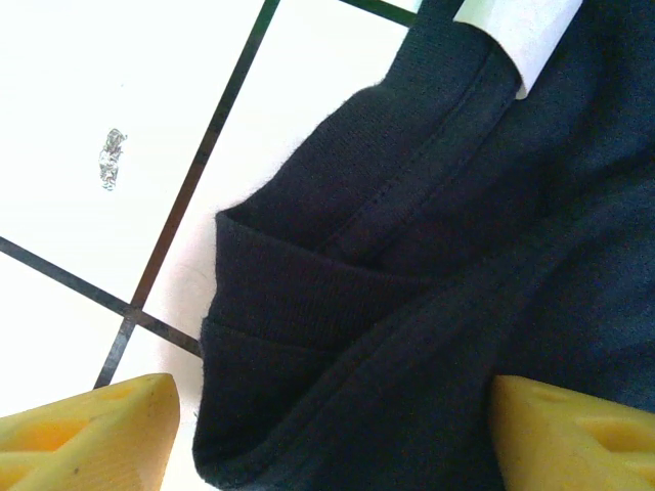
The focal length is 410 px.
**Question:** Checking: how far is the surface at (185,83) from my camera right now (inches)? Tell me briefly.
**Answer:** Approximately 4.2 inches.

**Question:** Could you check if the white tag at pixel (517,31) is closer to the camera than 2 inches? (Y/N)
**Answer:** N.

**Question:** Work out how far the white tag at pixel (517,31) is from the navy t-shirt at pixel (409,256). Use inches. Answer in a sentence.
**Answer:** It's about 2.2 inches.

